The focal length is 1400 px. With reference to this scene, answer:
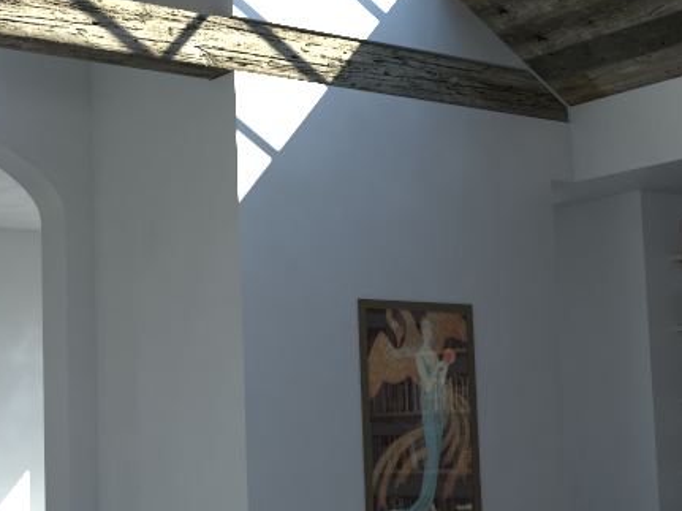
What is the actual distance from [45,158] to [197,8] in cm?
117

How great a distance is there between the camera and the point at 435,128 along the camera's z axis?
23.2 feet

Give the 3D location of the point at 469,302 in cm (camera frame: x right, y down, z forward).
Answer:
(62, 24, 707)

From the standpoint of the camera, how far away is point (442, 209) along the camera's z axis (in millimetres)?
7034

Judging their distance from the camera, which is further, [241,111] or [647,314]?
[647,314]

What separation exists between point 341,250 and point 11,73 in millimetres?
1934

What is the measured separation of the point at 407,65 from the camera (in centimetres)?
703

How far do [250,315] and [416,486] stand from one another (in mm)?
1224

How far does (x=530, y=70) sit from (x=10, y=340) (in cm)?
650

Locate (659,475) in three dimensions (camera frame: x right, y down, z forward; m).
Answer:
(1.70, 1.19, 7.84)

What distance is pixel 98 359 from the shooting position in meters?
7.08

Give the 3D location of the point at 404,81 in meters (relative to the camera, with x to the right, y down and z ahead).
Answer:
(0.30, -0.85, 7.00)

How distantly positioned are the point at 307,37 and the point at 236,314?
4.54 feet

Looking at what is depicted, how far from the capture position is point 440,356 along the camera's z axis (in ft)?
22.6

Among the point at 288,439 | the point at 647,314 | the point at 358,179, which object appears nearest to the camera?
the point at 288,439

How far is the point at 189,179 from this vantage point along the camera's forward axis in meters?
6.54

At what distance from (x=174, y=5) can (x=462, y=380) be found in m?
2.29

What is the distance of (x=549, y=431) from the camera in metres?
7.33

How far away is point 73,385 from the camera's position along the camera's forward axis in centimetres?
700

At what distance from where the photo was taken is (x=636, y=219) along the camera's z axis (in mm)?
8040

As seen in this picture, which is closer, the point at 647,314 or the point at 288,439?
the point at 288,439

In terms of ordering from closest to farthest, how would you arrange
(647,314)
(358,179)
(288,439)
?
(288,439) → (358,179) → (647,314)

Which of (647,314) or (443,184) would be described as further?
(647,314)
